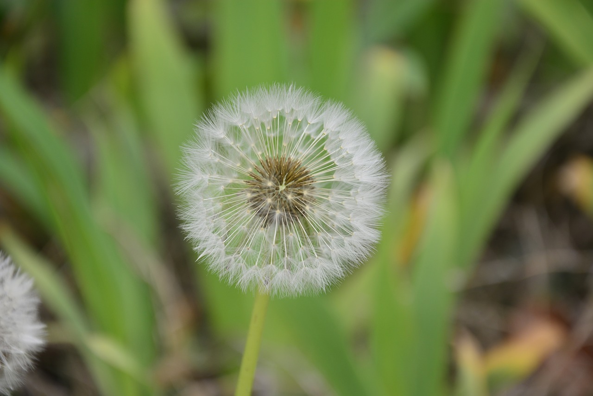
From the image, the width of the brown seed center at (x=280, y=190) is estimated at 1.4 cm.
The dandelion seed at (x=283, y=190) has a width of 4.6 cm.
